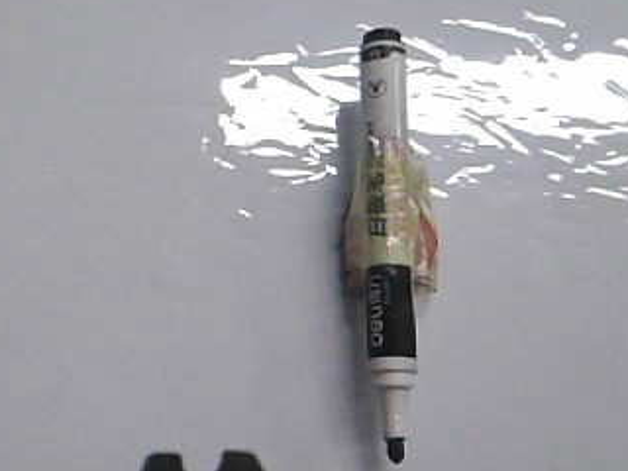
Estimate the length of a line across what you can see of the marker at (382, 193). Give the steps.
Physical size: about 13.3 cm
Endpoints: (379, 28), (389, 458)
Size in pixels = sqrt((389 - 379)^2 + (458 - 28)^2) = 430 px
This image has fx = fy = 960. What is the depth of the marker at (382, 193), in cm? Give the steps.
Distance from the camera = focal length * physical size / size in pixels = 960 * 13.3 / 430 = 29.7 cm
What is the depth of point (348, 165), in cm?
32.7
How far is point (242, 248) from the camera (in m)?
0.316
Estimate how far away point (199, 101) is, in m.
0.333
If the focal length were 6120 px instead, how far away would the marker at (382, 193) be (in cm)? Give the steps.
Distance from the camera = focal length * physical size / size in pixels = 6120 * 13.3 / 430 = 189.3 cm
